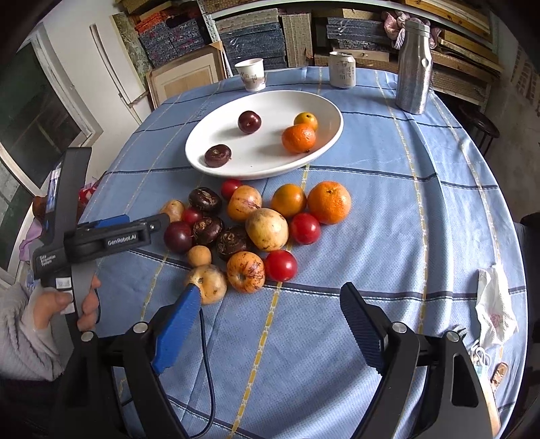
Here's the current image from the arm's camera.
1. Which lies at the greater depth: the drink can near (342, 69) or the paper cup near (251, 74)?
the paper cup
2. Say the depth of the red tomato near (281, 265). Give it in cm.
about 19.0 cm
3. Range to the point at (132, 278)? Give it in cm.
about 24.3 cm
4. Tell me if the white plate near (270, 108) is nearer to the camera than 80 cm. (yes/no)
yes
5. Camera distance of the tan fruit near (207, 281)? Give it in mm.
about 191 mm
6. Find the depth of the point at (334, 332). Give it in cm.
about 17.0 cm
